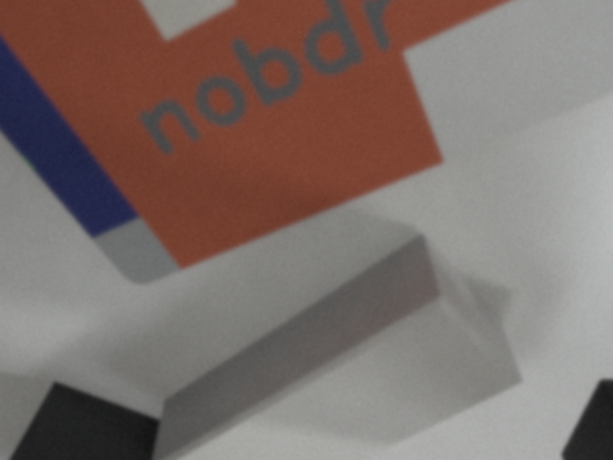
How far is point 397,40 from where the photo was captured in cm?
7.9

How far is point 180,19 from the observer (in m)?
0.08

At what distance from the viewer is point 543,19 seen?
3.08 inches

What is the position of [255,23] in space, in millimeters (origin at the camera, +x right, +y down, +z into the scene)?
(-6, -25, 77)

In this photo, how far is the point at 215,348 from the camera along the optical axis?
0.11m

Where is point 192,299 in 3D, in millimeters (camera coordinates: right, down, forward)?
(-19, 12, 103)

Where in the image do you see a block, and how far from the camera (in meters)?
(337,384), 0.092 meters

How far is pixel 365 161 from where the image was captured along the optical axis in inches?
3.48

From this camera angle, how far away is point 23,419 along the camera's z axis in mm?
121

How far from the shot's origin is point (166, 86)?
82mm

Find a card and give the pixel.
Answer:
[281, 51]

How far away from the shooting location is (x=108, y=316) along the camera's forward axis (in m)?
0.10
